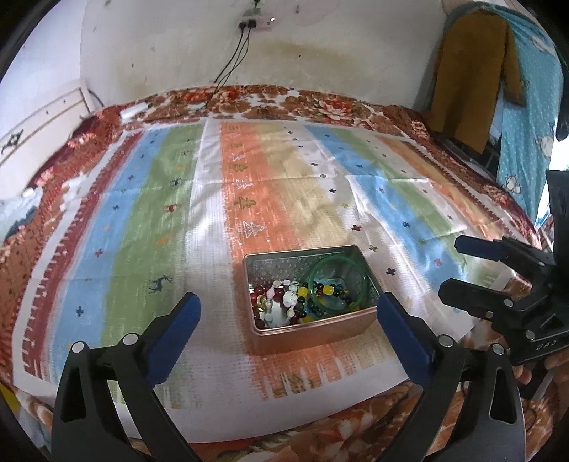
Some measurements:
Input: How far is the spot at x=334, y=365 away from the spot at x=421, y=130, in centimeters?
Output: 131.4 cm.
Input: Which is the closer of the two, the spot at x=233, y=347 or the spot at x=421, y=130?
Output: The spot at x=233, y=347.
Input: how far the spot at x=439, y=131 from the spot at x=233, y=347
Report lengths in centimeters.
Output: 141.7 cm.
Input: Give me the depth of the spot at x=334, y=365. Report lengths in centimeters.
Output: 21.1 cm.
